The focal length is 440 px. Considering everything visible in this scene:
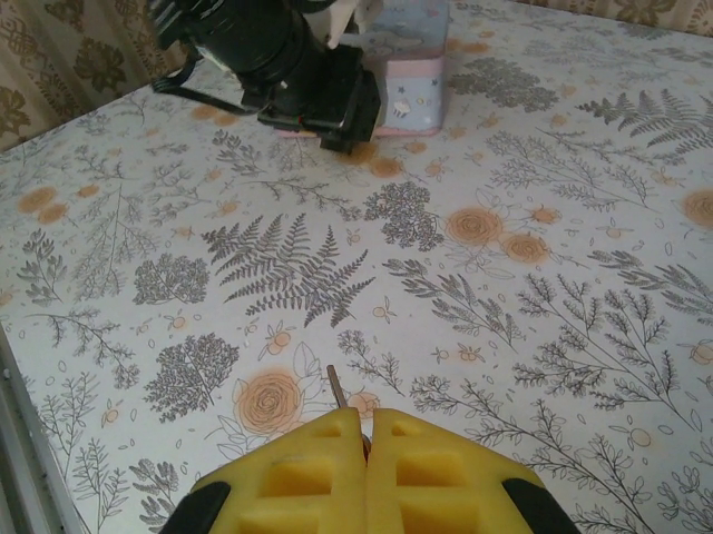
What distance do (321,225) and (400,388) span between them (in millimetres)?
156

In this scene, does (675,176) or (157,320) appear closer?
(157,320)

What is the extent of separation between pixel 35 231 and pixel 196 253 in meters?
0.181

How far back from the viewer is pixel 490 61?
19.70 inches

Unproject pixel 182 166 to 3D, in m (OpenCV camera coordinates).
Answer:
(-0.182, -0.103, 0.443)

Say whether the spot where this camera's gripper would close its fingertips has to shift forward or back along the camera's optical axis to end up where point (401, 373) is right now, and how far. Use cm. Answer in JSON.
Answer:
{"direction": "forward", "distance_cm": 16.8}

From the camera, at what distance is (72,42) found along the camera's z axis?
1.893ft

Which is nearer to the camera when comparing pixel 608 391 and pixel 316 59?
pixel 608 391

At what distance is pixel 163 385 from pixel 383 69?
0.998ft

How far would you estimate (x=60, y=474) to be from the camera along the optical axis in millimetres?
249

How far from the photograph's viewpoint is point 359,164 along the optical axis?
0.404 metres

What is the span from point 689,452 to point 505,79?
392 mm

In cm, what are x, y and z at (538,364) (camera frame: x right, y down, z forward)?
(10.5, 5.7, 25.4)

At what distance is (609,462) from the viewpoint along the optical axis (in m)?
0.215

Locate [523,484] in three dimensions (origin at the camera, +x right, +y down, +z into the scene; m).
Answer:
(0.024, 0.031, 0.062)

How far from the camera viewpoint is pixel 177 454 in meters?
0.248

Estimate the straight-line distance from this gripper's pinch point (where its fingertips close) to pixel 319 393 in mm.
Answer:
174

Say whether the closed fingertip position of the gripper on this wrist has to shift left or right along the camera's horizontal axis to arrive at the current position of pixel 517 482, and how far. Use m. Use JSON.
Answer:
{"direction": "right", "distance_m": 0.022}

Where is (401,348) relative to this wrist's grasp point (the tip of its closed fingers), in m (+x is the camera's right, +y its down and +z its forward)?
(0.025, 0.016, 0.179)

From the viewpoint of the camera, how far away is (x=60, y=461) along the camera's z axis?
25.4cm

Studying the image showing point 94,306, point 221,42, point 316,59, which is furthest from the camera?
point 94,306

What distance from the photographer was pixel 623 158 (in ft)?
1.185

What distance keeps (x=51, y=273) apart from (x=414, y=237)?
0.305m

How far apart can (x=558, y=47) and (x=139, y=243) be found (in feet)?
1.636

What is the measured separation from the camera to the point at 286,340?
0.945 ft

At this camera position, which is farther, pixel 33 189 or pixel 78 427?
pixel 33 189

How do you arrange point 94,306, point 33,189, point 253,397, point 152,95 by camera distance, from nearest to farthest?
1. point 253,397
2. point 94,306
3. point 33,189
4. point 152,95
